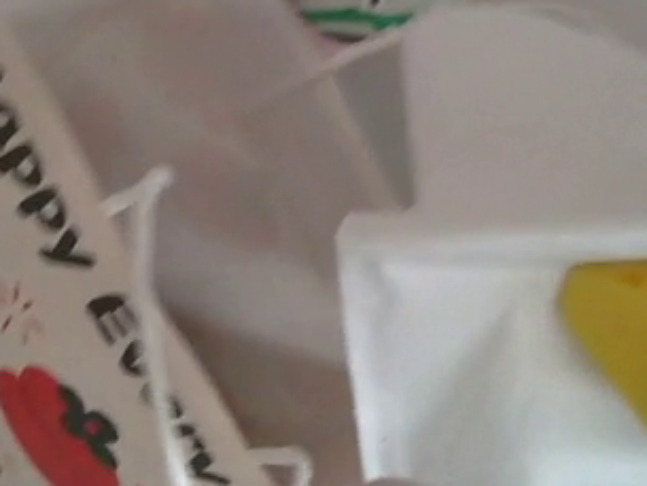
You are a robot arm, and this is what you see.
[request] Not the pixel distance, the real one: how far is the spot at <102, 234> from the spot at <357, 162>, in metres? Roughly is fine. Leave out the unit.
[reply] 0.11
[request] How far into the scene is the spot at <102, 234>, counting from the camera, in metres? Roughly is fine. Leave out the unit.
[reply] 0.21
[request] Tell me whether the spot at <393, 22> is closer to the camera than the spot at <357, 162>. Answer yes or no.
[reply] no
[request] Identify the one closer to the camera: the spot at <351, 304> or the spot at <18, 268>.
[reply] spot at <351, 304>
